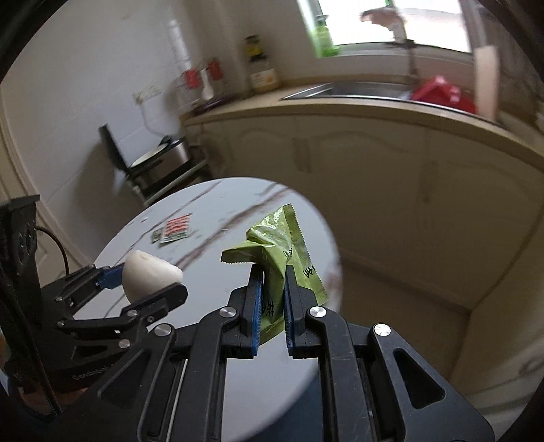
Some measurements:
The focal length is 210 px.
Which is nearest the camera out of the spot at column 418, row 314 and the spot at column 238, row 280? the spot at column 238, row 280
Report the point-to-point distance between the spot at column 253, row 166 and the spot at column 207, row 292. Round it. approximately 75 cm
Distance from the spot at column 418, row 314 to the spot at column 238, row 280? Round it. approximately 89 cm
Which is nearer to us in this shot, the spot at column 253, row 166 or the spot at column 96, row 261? the spot at column 96, row 261
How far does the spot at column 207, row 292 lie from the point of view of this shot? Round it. approximately 26 cm
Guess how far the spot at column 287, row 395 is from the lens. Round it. approximately 14 cm
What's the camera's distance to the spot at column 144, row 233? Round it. approximately 41 cm
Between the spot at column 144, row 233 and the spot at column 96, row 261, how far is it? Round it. approximately 18 cm
